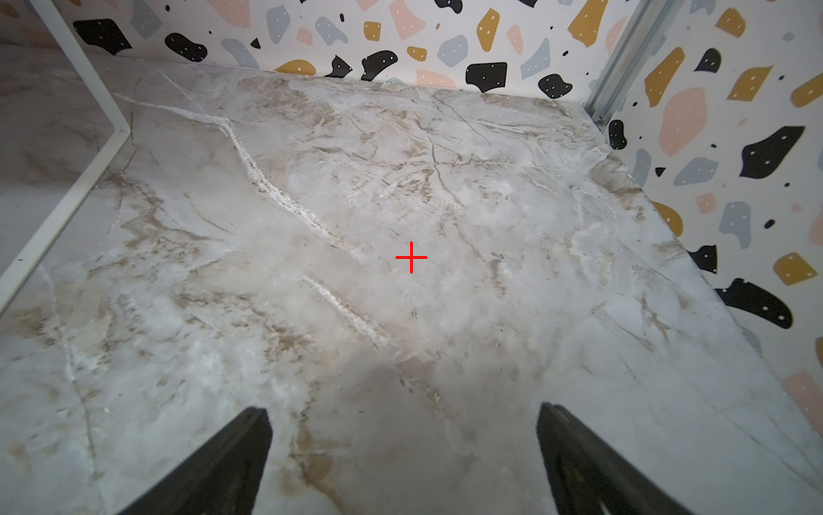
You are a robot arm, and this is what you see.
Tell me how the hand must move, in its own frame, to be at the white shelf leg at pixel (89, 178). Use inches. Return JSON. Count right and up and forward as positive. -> {"right_in": -9.6, "up_in": 1.5, "forward_in": 6.1}
